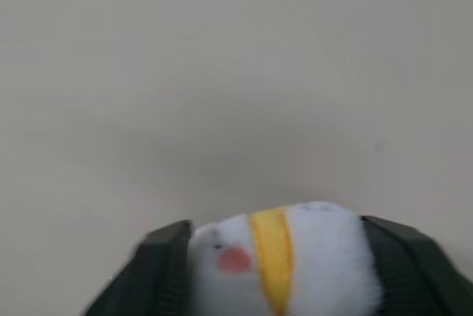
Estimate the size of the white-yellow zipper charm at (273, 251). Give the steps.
True span ≈ 2.5 cm
Edges: (267, 210), (284, 315)
Apparent span = sqrt((284 - 267)^2 + (315 - 210)^2) = 106 px
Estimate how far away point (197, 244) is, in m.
0.089
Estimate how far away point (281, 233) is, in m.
0.088
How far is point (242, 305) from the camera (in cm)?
8.1
